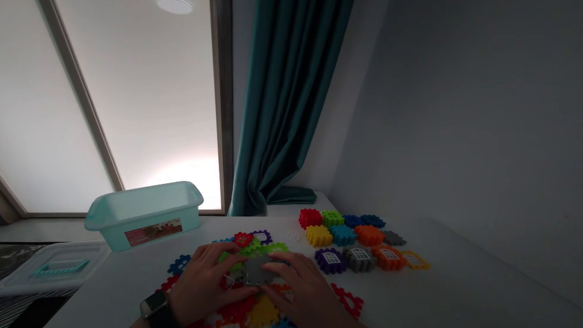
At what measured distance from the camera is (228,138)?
101.6 centimetres

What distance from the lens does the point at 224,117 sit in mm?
951

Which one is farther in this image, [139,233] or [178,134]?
[178,134]

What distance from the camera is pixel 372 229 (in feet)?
1.74

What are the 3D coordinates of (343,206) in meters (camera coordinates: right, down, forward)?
(0.312, 0.349, 1.228)

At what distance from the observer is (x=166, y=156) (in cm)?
121.6

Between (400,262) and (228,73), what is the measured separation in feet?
3.57

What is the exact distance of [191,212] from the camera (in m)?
0.44

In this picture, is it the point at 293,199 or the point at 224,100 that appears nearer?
the point at 224,100

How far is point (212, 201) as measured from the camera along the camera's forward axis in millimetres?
1454

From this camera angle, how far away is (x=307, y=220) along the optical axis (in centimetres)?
53.0

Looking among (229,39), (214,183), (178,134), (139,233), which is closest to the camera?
(139,233)

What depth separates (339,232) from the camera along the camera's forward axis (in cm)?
50.4

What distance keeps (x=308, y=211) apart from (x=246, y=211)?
78.3 cm

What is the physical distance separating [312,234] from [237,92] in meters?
0.90

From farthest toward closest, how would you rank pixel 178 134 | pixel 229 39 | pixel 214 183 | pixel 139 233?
pixel 214 183 → pixel 178 134 → pixel 229 39 → pixel 139 233

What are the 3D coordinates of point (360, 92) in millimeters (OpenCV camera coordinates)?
(355, -502, 1051)

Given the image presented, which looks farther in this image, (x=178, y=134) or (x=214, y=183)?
(x=214, y=183)

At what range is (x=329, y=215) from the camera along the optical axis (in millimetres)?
570

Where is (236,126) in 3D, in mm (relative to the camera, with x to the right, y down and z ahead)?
(-305, -282, 984)

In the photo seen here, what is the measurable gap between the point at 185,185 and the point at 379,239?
0.57 metres

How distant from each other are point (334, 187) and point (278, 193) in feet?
1.22

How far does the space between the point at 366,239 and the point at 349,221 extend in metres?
0.08
